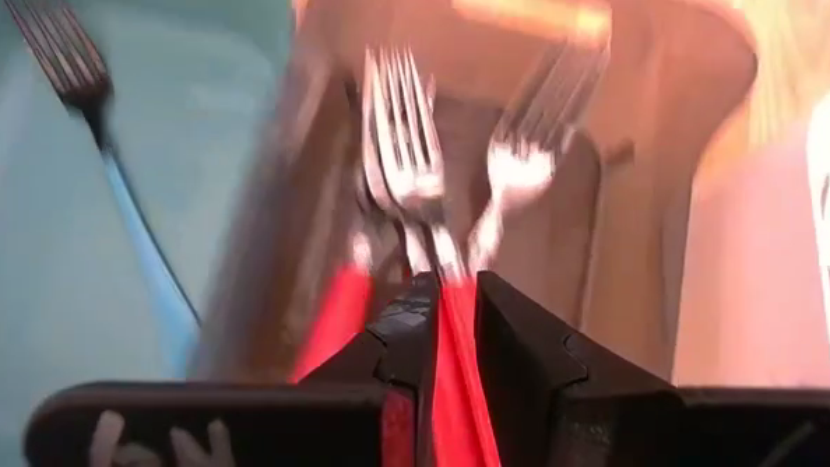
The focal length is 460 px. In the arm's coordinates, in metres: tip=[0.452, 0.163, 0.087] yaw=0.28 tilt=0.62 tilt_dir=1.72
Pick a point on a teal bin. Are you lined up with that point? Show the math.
Teal bin: at (71, 318)
Going straight down, the gripper lands at: (421, 317)
Error right in the image ~ -0.134 m
Error up in the image ~ -0.001 m
Image right, in the arm's axes = (cos(yaw), sin(yaw)) = (cos(0.28), sin(0.28)) = (0.961, 0.276)
Image up, in the arm's axes = (-sin(yaw), cos(yaw)) = (-0.276, 0.961)
Move = error right * image right + error up * image up = -0.134 * (0.961, 0.276) + (-0.001) * (-0.276, 0.961) = (-0.128, -0.038) m
Target = tip + move = (0.452, 0.163) + (-0.128, -0.038) = (0.324, 0.125) m
Distance to move = sqrt((-0.128)**2 + (-0.038)**2) = 0.134 m
Lined up (within 0.02 m)? 0.134 >= 0.02, so no
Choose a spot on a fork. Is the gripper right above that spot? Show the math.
Fork: at (404, 122)
Going straight down, the gripper lands at: (421, 317)
Error right in the image ~ -0.007 m
Error up in the image ~ 0.080 m
Image right, in the arm's axes = (cos(yaw), sin(yaw)) = (cos(0.28), sin(0.28)) = (0.961, 0.276)
Image up, in the arm's axes = (-sin(yaw), cos(yaw)) = (-0.276, 0.961)
Move = error right * image right + error up * image up = -0.007 * (0.961, 0.276) + 0.080 * (-0.276, 0.961) = (-0.029, 0.075) m
Target = tip + move = (0.452, 0.163) + (-0.029, 0.075) = (0.423, 0.238) m
Distance to move = sqrt((-0.029)**2 + 0.075**2) = 0.080 m
Lined up (within 0.02 m)? 0.080 >= 0.02, so no
